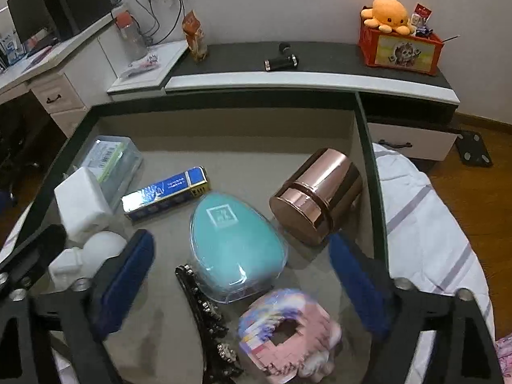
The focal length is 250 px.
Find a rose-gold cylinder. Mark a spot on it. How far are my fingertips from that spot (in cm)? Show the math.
Where the fingertips would meet: pixel (242, 236), depth ≈ 12.9 cm
Rose-gold cylinder: pixel (311, 204), depth ≈ 14.9 cm
Forward = object depth - fingertip depth = 14.9 - 12.9 = 2.0 cm
Right of the fingertips ≈ 4.3 cm
Down from the fingertips ≈ -1.3 cm
Distance = sqrt(forward^2 + right^2 + down^2) = sqrt(2.0^2 + 4.3^2 + (-1.3)^2) = 4.9 cm
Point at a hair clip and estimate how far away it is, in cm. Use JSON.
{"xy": [221, 365], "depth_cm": 12.1}
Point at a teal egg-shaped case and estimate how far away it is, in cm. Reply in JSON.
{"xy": [239, 254], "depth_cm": 14.1}
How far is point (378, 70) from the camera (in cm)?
81.0
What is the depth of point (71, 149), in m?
0.222
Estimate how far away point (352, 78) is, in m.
0.796
